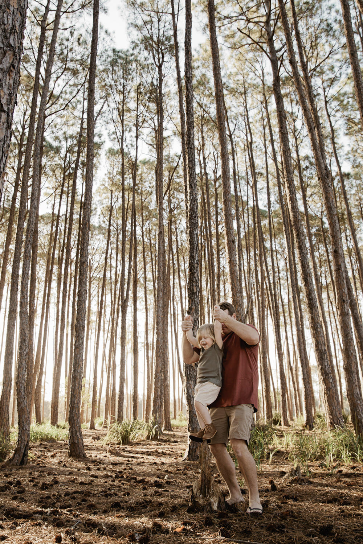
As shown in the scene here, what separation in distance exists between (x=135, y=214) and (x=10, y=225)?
4.19m

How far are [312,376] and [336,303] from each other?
154ft

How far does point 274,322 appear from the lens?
1130cm

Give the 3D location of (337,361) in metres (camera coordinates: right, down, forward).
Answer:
(9.78, 5.60, 20.02)

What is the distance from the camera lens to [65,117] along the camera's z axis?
37.8 ft

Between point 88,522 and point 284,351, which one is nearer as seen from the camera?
point 88,522

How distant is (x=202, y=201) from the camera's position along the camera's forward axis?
13039 millimetres

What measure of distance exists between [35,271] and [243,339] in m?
6.63

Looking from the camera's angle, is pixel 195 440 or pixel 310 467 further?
pixel 310 467

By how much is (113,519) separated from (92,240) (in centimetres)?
1499

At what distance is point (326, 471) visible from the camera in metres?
4.16

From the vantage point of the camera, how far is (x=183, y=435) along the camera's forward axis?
9.52 m

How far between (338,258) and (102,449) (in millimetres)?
6052

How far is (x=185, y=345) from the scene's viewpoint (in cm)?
280

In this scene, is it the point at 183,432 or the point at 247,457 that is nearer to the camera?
the point at 247,457

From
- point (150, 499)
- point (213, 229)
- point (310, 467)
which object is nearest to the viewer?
point (150, 499)

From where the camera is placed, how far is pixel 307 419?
8398 millimetres

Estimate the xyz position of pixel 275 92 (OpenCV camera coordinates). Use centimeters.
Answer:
(220, -419, 745)

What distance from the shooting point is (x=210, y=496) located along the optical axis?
2.47 metres

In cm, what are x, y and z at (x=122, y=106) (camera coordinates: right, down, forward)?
(-213, -602, 1159)

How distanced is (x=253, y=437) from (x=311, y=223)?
14246 mm

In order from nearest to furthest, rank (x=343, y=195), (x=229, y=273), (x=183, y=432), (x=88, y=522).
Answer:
(x=88, y=522) < (x=229, y=273) < (x=183, y=432) < (x=343, y=195)

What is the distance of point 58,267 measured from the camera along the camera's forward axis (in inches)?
548
